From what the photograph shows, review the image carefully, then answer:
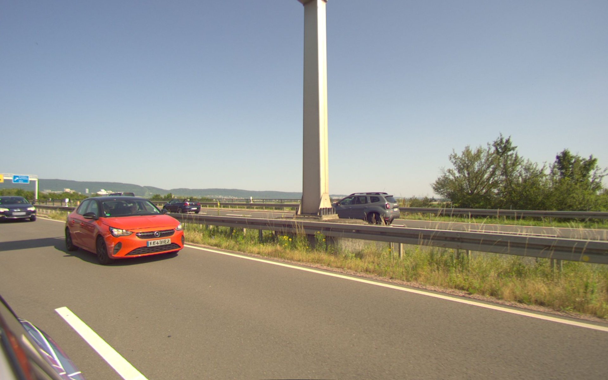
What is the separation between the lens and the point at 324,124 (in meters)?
8.00

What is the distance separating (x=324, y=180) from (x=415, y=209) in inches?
302

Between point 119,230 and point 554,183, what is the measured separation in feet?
72.6

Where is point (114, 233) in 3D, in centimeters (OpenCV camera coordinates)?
(-468, 109, 802)

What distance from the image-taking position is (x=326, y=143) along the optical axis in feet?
26.7

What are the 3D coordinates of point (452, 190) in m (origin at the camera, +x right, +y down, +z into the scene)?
(10.63, 0.14, 22.00)

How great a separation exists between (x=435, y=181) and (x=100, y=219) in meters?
23.5

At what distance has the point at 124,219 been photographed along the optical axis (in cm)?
847

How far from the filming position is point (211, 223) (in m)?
10.0

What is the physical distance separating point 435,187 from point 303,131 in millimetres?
18461

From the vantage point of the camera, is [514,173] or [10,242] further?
[514,173]

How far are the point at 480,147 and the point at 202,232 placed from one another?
21.1 metres

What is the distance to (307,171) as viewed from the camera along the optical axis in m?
8.13

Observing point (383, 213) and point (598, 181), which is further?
point (598, 181)

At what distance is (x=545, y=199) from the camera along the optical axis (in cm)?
1794

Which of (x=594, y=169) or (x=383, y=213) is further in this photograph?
(x=594, y=169)

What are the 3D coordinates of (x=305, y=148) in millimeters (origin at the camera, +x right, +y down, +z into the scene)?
(151, -1033, 8229)

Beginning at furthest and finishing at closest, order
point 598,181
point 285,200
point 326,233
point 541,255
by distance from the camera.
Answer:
point 285,200
point 598,181
point 326,233
point 541,255

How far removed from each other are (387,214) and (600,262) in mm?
10655

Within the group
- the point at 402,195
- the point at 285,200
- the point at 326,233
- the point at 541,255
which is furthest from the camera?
the point at 285,200

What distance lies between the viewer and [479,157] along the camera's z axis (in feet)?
73.3

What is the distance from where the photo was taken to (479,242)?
525 centimetres

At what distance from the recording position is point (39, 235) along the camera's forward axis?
38.9 feet
